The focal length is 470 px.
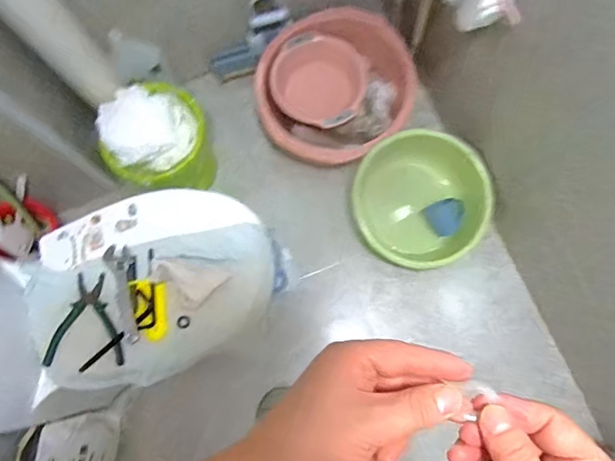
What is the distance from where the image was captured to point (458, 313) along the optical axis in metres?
1.230

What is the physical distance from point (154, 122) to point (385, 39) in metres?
0.670

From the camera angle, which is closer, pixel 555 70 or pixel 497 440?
pixel 497 440

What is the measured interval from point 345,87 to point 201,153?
0.464 metres

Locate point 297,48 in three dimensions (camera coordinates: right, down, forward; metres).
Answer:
(-0.027, -0.496, 1.276)

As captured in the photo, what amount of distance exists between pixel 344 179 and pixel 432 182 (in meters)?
0.233

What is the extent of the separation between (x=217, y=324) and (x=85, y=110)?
73.7 centimetres

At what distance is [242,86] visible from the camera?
4.448 feet

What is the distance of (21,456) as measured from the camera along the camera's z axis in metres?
1.017

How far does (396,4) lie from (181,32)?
0.575m

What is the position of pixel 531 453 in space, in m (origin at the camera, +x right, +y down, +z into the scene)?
(0.120, 0.119, 0.250)

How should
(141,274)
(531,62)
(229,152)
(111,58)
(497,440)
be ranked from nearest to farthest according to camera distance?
1. (497,440)
2. (141,274)
3. (531,62)
4. (111,58)
5. (229,152)

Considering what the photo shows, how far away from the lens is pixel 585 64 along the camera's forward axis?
82.9 cm

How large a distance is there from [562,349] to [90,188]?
129.7 centimetres

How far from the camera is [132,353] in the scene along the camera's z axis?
843 mm

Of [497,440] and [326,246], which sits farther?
[326,246]

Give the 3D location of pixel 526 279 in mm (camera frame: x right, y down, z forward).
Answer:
(559, 125, 1194)

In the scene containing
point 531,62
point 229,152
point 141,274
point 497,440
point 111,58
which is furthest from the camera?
point 229,152

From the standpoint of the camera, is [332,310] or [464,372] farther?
[332,310]

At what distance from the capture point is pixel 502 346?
3.952 ft

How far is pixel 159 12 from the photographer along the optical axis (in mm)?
1163

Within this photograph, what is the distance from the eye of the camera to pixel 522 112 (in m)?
1.060

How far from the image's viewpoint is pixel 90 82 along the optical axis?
1186mm
